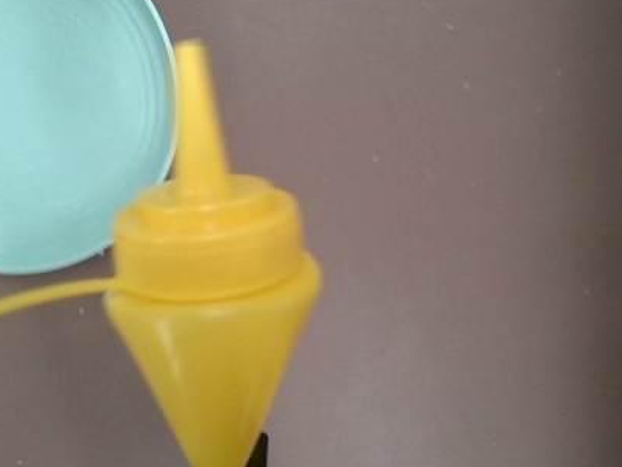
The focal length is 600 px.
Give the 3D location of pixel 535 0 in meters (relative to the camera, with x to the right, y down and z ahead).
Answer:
(0.136, -0.141, 0.373)

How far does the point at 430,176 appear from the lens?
391 millimetres

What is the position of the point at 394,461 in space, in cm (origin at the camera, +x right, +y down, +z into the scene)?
(6.3, 17.1, 44.6)

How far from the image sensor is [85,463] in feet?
1.341

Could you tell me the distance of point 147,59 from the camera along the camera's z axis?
33.6 cm

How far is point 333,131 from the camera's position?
14.74 inches

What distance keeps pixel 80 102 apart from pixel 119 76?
0.028m

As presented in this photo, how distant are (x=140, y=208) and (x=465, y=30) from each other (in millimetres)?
310

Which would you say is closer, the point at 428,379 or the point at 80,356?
the point at 80,356

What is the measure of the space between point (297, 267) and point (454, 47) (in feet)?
0.948

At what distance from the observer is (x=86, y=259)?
37.1 cm

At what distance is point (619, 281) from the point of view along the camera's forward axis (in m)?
0.433

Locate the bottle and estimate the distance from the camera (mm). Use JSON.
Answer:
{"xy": [214, 324], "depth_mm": 107}

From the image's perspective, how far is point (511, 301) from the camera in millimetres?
424

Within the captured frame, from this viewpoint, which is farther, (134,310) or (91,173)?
(91,173)

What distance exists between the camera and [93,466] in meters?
0.410

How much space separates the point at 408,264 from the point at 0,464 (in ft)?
1.038

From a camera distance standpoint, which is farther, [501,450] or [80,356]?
[501,450]
